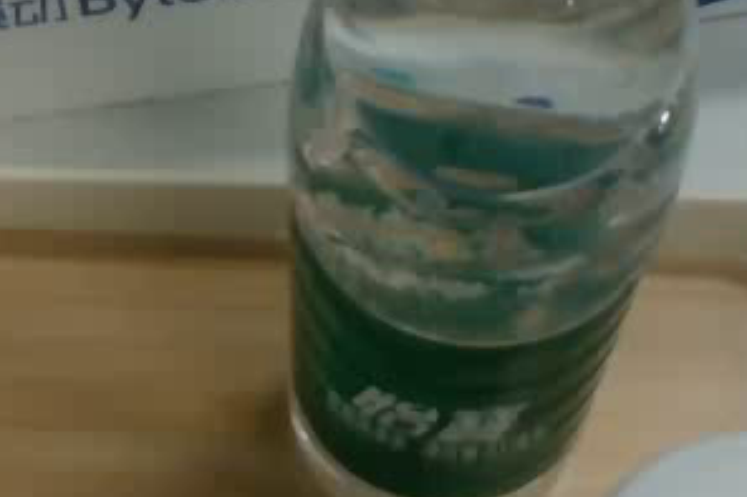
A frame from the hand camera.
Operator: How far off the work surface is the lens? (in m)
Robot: 0.309 m.
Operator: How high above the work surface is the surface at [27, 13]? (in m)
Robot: 0.037 m.
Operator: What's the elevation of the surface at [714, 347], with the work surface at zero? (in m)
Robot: 0.000 m.
